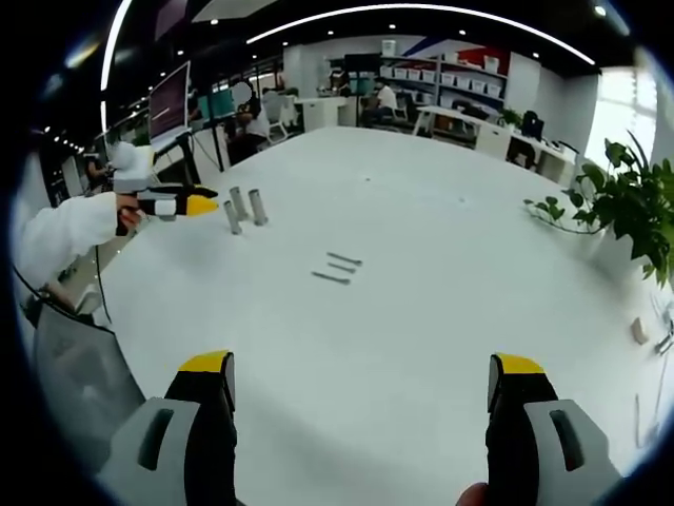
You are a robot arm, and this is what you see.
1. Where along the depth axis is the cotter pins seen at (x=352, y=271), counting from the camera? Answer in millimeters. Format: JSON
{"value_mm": 296}
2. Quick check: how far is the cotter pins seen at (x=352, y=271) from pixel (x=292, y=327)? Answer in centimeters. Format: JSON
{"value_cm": 10.9}
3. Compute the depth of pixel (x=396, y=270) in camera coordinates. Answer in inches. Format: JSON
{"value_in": 11.7}
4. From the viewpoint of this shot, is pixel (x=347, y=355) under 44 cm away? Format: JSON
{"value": true}
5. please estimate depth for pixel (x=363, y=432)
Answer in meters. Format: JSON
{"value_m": 0.154}
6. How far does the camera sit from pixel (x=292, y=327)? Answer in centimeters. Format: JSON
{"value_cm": 23.6}
